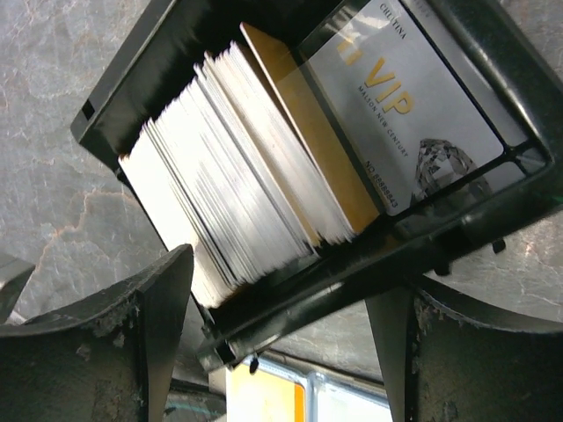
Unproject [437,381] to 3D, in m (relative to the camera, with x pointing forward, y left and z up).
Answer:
(0.079, -0.036, -0.039)

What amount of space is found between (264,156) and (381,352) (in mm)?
81

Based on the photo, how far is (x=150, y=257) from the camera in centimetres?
25.8

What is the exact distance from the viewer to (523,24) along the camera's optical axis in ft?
0.429

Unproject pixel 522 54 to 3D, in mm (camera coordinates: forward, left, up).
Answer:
(74, -52, 34)

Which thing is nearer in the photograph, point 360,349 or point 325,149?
point 325,149

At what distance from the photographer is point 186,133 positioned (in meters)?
0.136

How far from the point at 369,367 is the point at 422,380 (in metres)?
0.111

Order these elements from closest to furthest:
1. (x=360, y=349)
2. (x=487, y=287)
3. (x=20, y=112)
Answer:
(x=487, y=287) → (x=360, y=349) → (x=20, y=112)

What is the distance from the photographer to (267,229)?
0.412ft

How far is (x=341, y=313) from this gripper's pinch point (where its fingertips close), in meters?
0.067

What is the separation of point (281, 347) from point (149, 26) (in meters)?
0.183

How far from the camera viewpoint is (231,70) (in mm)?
122

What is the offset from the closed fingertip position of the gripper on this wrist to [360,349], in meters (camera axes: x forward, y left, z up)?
(0.039, -0.046, -0.058)

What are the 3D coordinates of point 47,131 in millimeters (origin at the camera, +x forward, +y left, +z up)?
(294, 201, 70)

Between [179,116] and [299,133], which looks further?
[179,116]

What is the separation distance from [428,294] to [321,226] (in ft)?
0.132

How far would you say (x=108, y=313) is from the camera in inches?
3.13

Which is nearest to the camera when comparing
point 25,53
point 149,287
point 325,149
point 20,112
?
point 149,287

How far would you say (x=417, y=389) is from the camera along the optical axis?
9.1 cm

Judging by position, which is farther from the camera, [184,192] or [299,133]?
[184,192]

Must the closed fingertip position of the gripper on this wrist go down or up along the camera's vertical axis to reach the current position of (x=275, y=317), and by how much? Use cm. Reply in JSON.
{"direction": "down", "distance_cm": 1.7}

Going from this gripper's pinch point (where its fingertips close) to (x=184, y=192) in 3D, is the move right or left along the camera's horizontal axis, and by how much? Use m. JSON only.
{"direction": "left", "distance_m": 0.037}

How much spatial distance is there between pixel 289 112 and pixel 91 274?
266 mm

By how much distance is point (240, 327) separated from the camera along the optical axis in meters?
0.123

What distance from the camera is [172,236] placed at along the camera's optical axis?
0.490 ft

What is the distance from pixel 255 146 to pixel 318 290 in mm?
54
